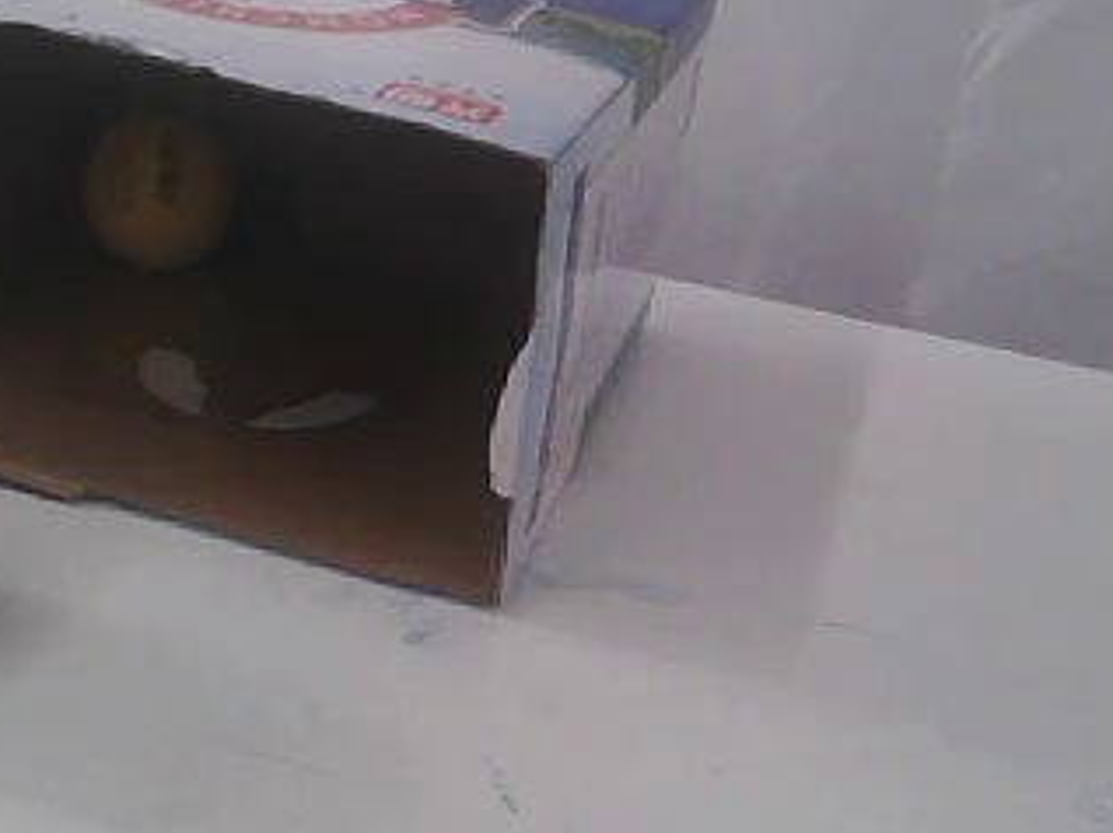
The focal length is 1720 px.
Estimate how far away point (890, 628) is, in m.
0.50
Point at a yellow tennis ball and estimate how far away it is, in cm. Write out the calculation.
Pixel: (162, 180)
Endpoints: (85, 190), (232, 190)
Size in pixels = 232 - 85 = 147 px
Actual size ≈ 5.4 cm
Depth = focal length * actual size / size in pixels = 1720 * 5.4 / 147 = 63.2 cm
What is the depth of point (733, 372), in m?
0.65
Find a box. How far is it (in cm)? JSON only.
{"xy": [449, 117], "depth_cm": 43.5}
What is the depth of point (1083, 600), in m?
0.53
